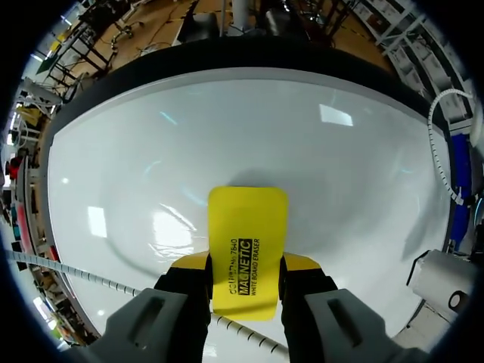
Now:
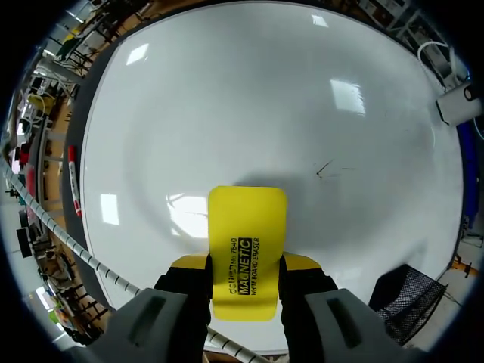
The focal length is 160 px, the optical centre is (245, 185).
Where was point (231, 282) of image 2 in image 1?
moved
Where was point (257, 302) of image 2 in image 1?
moved
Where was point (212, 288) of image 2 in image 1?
on the gripper
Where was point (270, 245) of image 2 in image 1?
moved
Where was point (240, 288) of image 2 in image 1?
moved
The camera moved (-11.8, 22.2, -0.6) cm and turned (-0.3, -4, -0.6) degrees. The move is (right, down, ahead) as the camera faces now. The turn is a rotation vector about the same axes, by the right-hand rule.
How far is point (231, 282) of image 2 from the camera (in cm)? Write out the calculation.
Same point in image 1: it moved, so can't triangulate
Depth by eye ≈ 8.9 cm
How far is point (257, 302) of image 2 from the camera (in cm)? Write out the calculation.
Same point in image 1: it moved, so can't triangulate
Depth by eye ≈ 8.8 cm
